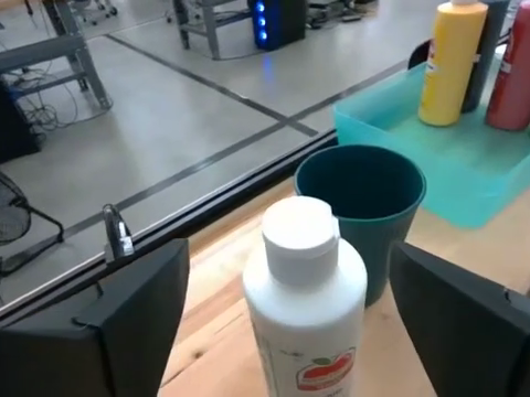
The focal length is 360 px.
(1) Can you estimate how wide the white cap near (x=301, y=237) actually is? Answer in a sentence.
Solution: The width across the white cap near (x=301, y=237) works out to 2.5 centimetres.
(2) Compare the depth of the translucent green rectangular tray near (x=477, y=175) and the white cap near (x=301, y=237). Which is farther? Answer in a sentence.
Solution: For the translucent green rectangular tray near (x=477, y=175) versus the white cap near (x=301, y=237), the deeper object is the translucent green rectangular tray.
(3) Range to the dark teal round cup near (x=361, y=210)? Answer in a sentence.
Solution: The estimated depth of the dark teal round cup near (x=361, y=210) from the camera is 27.8 centimetres.
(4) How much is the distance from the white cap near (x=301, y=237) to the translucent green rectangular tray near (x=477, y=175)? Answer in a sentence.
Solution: The white cap near (x=301, y=237) and the translucent green rectangular tray near (x=477, y=175) sit about 22.8 centimetres from each other.
